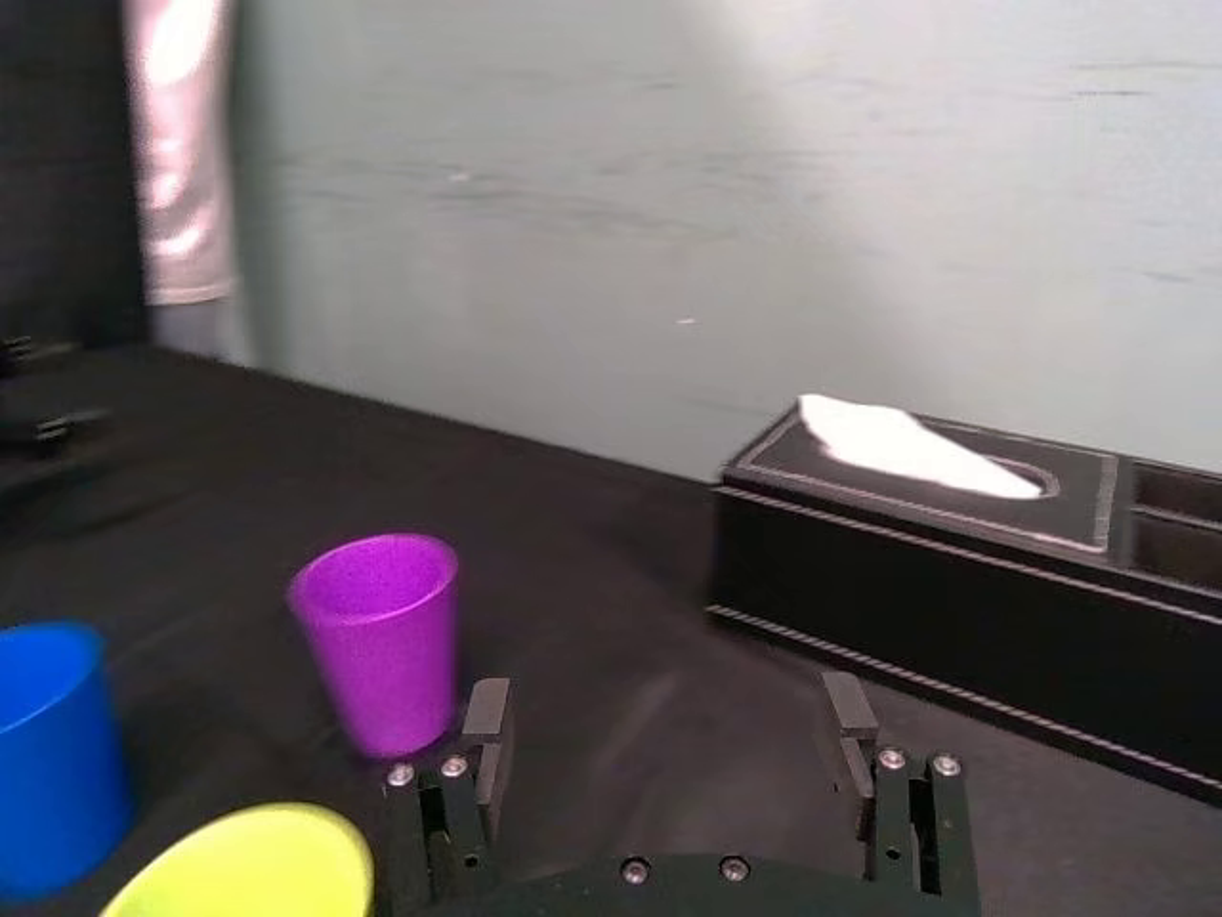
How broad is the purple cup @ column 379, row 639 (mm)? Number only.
60
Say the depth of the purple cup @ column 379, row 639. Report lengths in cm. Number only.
29.3
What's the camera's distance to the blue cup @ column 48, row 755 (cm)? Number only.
25.2
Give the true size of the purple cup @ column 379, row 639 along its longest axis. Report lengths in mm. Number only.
96
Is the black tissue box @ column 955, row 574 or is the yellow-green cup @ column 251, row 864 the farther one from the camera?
black tissue box
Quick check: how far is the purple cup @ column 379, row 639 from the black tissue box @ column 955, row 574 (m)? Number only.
0.244
